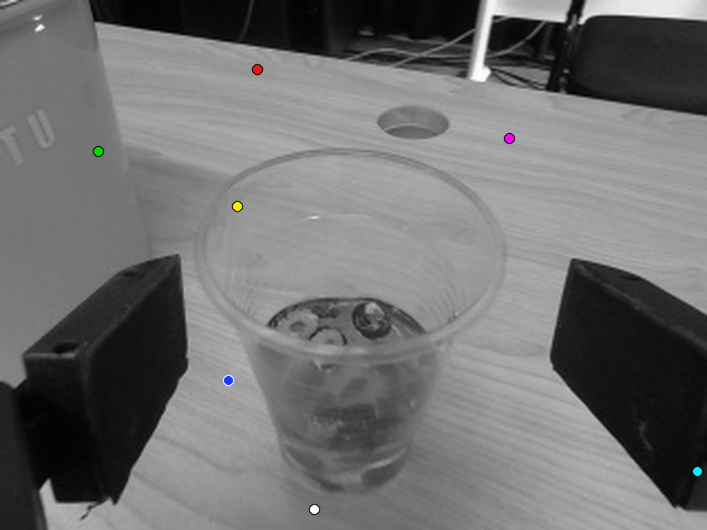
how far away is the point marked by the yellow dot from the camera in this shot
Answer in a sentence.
Relative to the camera, the point marked by the yellow dot sits at a depth of 131 mm.

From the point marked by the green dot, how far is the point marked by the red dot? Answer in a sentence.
The distance separating the point marked by the green dot and the point marked by the red dot is roughly 272 mm.

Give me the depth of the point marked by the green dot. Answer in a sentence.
Seen from the camera, the point marked by the green dot lies at a depth of 169 mm.

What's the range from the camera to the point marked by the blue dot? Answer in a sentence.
The camera sees the point marked by the blue dot at a depth of 189 mm.

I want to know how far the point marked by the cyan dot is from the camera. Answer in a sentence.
The point marked by the cyan dot lies at roughly 71 mm from the camera.

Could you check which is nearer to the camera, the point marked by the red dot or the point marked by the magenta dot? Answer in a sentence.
In the depth comparison of the point marked by the red dot and the point marked by the magenta dot, the closer one is the point marked by the magenta dot.

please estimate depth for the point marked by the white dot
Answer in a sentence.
Looking through the camera, the point marked by the white dot is about 156 mm away.

